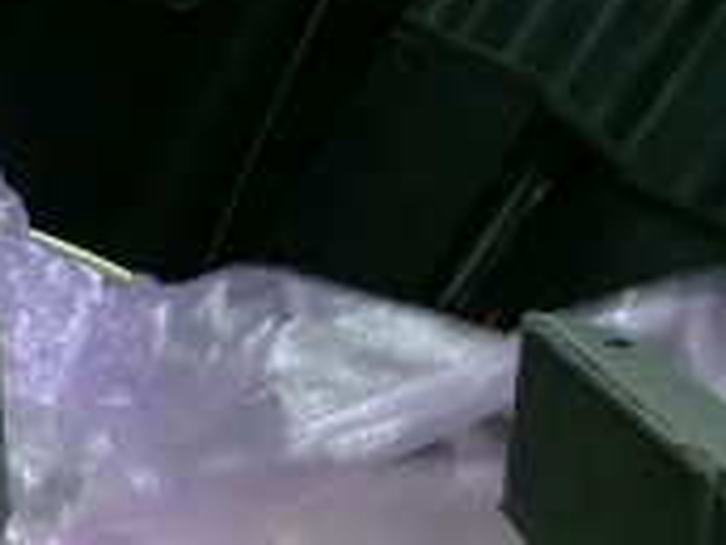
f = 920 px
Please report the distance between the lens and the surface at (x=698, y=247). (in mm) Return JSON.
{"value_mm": 1854}

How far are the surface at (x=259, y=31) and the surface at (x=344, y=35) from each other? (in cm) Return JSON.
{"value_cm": 18.2}

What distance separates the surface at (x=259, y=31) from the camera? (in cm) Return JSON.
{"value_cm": 164.4}

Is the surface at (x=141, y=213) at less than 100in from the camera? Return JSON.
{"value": true}

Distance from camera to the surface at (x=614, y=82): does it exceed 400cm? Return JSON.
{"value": false}

